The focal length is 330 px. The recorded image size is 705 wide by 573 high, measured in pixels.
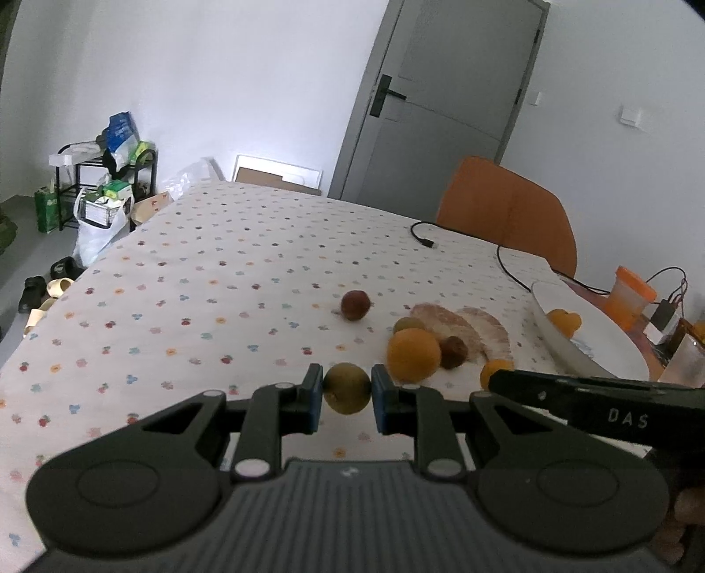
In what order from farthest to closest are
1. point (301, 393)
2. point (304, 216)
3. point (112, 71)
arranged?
1. point (112, 71)
2. point (304, 216)
3. point (301, 393)

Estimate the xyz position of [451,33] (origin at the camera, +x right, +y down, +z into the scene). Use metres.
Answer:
(0.506, -1.326, 1.211)

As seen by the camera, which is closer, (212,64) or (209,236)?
(209,236)

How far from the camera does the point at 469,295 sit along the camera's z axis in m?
0.363

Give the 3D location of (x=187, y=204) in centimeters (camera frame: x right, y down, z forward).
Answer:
(-20.5, -11.3, 36.2)

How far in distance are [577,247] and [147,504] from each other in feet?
4.536

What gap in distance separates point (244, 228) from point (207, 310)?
0.155 m

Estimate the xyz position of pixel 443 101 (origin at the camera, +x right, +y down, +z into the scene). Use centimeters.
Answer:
(46.7, -99.0, 141.9)

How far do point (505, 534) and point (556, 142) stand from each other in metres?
1.635

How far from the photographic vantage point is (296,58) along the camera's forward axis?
1259 millimetres

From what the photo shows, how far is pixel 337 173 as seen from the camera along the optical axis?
159.0 cm

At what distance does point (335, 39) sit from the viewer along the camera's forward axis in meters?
1.223

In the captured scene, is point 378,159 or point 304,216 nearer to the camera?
point 304,216

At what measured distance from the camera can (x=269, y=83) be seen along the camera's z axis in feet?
4.311

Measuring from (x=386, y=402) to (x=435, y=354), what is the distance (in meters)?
0.117

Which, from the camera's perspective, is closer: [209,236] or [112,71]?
[209,236]

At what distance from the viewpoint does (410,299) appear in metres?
0.318

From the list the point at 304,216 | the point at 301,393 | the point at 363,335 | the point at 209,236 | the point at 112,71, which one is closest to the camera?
the point at 301,393

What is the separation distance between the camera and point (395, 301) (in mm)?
309

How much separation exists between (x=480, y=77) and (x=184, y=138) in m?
1.570

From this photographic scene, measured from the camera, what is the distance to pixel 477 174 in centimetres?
71.5

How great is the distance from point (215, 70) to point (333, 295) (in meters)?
1.591

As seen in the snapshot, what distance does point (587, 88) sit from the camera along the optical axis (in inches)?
36.89
